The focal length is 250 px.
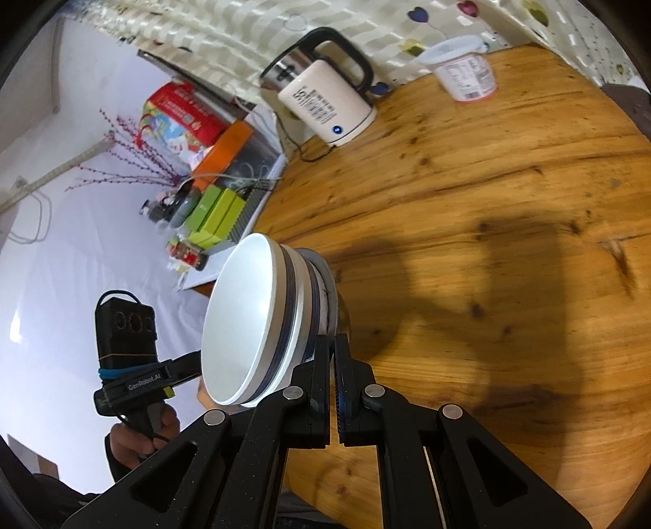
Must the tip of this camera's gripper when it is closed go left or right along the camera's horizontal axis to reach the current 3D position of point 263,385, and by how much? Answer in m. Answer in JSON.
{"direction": "left", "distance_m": 0.033}

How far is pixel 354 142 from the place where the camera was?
0.451 metres

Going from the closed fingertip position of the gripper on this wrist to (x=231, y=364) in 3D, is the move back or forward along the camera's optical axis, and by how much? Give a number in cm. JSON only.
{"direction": "forward", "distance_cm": 3.0}

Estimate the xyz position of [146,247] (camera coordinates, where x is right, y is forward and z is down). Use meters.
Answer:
(-0.902, 1.028, -0.147)

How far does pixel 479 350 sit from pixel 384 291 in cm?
11.3

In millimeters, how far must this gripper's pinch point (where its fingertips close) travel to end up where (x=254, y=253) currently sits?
82

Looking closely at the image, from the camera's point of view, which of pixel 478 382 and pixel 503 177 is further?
pixel 503 177

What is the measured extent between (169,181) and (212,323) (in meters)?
1.037

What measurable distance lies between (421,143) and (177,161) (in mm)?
996

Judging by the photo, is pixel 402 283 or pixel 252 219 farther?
pixel 252 219

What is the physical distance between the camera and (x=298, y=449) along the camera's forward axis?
0.216m

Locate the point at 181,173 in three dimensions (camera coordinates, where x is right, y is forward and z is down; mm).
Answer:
(-628, 898, -449)

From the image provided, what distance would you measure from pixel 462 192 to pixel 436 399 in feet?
0.657

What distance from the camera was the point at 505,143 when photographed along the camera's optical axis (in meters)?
0.199

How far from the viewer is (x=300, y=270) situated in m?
0.133

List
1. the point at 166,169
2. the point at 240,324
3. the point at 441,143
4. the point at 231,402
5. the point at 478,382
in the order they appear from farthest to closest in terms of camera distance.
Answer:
the point at 166,169
the point at 441,143
the point at 240,324
the point at 478,382
the point at 231,402

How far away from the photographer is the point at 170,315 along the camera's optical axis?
1.098 m

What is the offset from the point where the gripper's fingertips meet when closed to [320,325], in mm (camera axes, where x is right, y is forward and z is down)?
(-3, -2, -11)

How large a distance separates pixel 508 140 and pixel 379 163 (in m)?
0.202

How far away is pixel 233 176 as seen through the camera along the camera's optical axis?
727 mm

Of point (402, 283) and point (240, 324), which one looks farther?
point (402, 283)

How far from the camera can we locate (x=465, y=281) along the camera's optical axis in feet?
0.605

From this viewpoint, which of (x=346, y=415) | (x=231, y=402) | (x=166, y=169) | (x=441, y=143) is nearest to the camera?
(x=346, y=415)

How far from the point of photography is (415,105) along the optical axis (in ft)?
1.197

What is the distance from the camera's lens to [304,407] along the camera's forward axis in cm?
7.4

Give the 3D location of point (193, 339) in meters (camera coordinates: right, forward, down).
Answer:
(-0.695, 1.169, 0.336)

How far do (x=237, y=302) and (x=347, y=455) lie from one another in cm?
16.4
